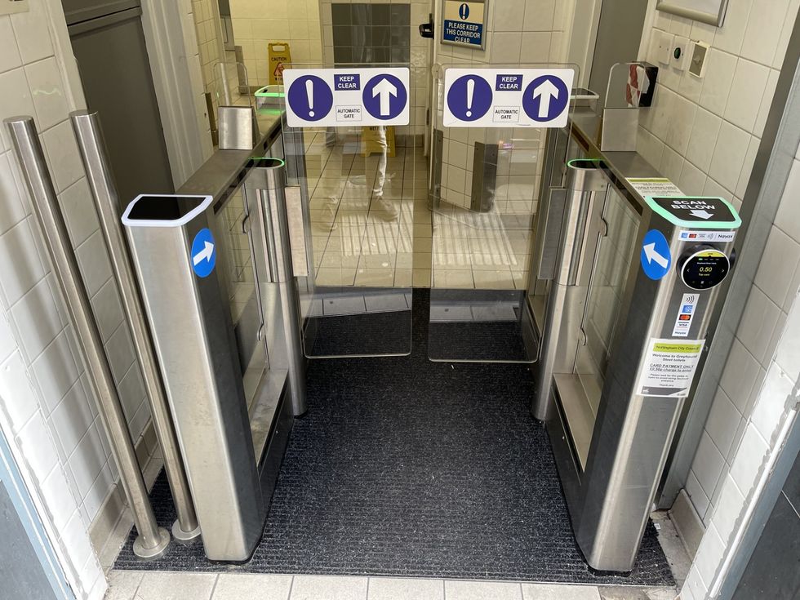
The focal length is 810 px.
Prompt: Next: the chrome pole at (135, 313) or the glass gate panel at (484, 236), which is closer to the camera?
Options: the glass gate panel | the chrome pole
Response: the chrome pole

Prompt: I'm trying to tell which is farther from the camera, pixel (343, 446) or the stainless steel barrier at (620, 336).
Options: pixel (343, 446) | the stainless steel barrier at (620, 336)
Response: pixel (343, 446)

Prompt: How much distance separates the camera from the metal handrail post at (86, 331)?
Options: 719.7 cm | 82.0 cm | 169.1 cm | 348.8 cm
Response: 169.1 cm

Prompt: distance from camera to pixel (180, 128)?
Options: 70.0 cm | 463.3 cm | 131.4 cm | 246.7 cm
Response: 246.7 cm

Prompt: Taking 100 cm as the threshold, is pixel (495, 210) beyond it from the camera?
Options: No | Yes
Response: Yes

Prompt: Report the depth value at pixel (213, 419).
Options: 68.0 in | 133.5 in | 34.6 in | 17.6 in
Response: 68.0 in

